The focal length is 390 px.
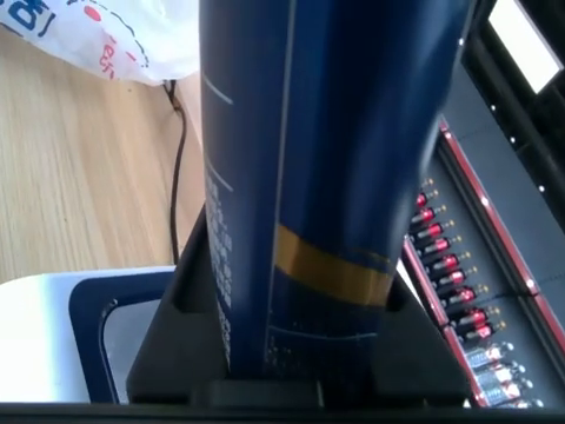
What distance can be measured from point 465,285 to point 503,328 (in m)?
0.223

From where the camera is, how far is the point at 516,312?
68.21 inches

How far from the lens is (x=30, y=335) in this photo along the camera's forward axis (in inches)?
4.02

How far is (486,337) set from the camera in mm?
1693

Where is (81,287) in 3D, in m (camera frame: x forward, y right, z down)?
(0.120, -0.065, 0.025)

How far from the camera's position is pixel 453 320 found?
1.719 m

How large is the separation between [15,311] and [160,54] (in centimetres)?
20.6

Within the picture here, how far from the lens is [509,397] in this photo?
5.395 feet

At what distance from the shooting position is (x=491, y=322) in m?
1.715

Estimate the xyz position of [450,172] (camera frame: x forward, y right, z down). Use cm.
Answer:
(187.4, 78.2, -18.4)

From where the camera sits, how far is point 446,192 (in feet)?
6.093

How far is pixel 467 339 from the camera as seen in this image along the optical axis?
169.8cm

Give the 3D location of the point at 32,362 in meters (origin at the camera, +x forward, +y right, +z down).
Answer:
(0.100, -0.069, 0.042)

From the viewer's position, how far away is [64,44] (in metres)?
0.224
